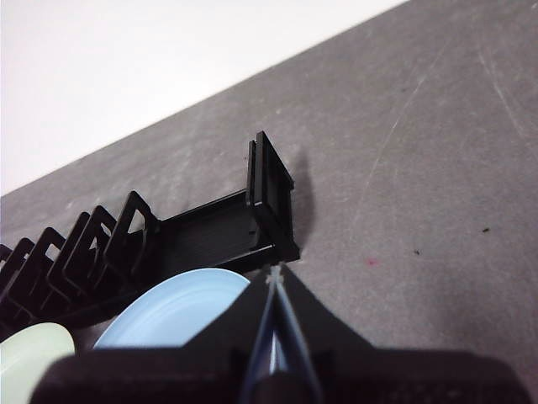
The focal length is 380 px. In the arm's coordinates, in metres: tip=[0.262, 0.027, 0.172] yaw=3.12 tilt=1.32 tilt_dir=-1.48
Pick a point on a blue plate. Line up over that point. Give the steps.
Blue plate: pixel (172, 316)
Where the gripper would land: below the image
Offset right in the image ≈ -0.182 m
Offset up in the image ≈ 0.144 m
Image right, in the arm's axes = (cos(yaw), sin(yaw)) = (cos(3.12), sin(3.12)) = (-1.000, 0.022)
Image up, in the arm's axes = (-sin(yaw), cos(yaw)) = (-0.022, -1.000)
Move = offset right * image right + offset up * image up = -0.182 * (-1.000, 0.022) + 0.144 * (-0.022, -1.000) = (0.179, -0.148) m
Goal = tip + move = (0.262, 0.027) + (0.179, -0.148) = (0.441, -0.121) m
Distance to move = sqrt(0.179^2 + (-0.148)^2) = 0.232 m
Lined up already (within 0.02 m)? 0.232 >= 0.02, so no
